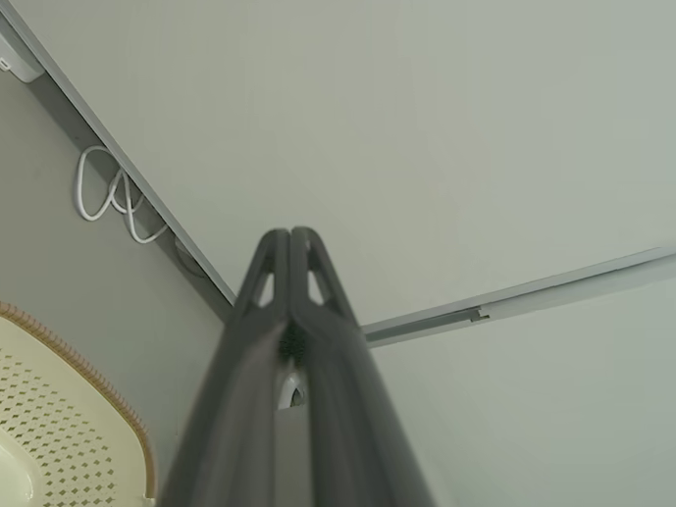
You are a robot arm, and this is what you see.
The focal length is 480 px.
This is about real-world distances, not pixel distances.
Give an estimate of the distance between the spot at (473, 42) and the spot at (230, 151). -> approx. 38.0 cm
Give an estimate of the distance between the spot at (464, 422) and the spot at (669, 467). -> approx. 51.4 cm
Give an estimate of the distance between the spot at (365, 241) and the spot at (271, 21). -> approx. 39.3 cm
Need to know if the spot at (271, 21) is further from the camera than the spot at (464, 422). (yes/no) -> no
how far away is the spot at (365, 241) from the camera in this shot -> approx. 83.4 cm
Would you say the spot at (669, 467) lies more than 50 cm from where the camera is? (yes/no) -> yes
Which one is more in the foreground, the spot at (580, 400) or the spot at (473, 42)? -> the spot at (473, 42)
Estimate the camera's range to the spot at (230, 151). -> approx. 72.2 cm
